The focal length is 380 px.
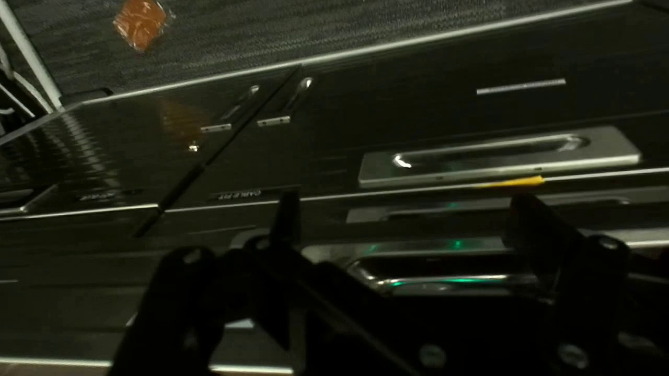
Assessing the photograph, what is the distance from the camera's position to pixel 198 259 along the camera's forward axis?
104mm

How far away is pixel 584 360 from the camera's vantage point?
67mm

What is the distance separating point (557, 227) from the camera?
129 mm

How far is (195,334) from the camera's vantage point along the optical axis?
0.083 metres

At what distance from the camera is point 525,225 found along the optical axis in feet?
0.482
